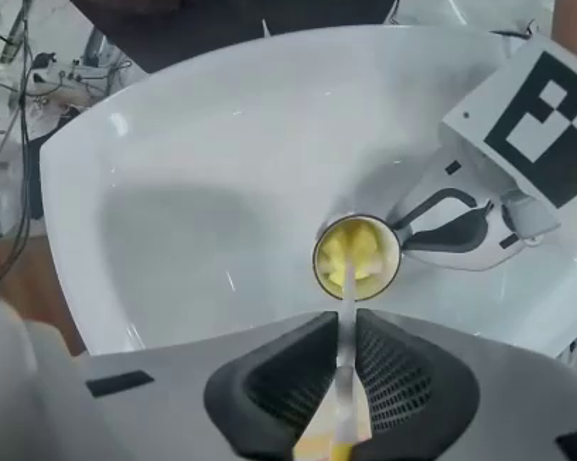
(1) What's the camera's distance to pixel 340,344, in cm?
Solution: 10.4 cm
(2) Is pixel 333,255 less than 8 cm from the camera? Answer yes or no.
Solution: No
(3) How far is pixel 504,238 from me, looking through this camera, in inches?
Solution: 4.1 in
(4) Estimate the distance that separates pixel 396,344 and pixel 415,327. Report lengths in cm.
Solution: 1.2 cm
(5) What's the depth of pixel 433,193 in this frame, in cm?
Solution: 13.9 cm
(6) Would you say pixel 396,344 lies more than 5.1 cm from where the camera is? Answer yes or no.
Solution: Yes
